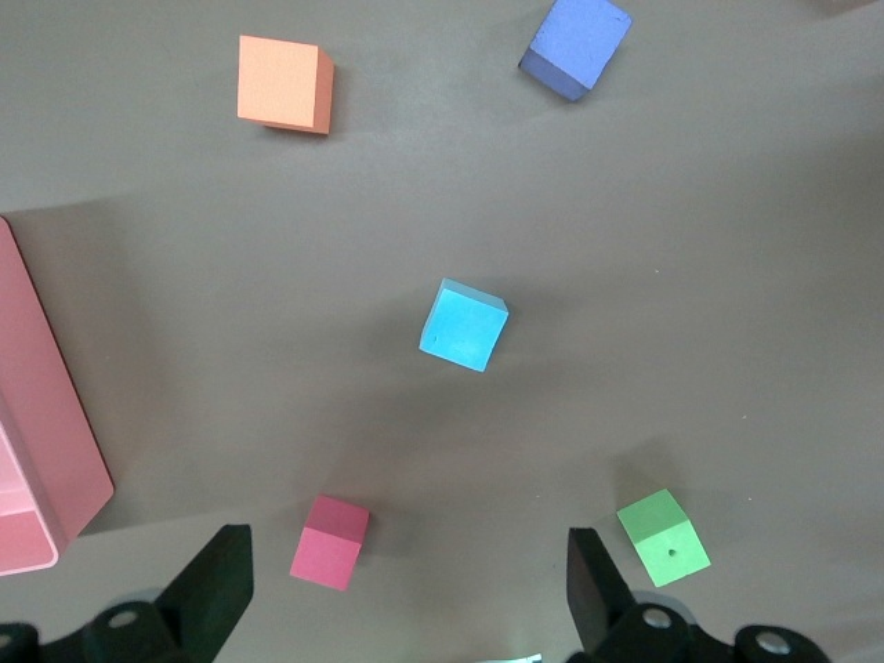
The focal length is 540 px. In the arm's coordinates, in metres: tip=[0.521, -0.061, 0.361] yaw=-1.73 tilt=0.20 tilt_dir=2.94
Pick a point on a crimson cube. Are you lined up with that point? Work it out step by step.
Crimson cube: at (333, 542)
Where the gripper would land: (436, 308)
Gap right in the image ≈ -0.109 m
Gap up in the image ≈ -0.232 m
Image right, in the arm's axes = (cos(yaw), sin(yaw)) = (cos(-1.73), sin(-1.73)) = (-0.159, -0.987)
Image up, in the arm's axes = (-sin(yaw), cos(yaw)) = (0.987, -0.159)
Move = gap right × image right + gap up × image up = -0.109 × (-0.159, -0.987) + (-0.232) × (0.987, -0.159) = (-0.212, 0.144) m
Goal = tip + move = (0.521, -0.061) + (-0.212, 0.144) = (0.309, 0.083) m
Distance to move = √((-0.212)² + 0.144²) = 0.256 m
Lined up (within 0.02 m)? 0.256 ≥ 0.02, so no
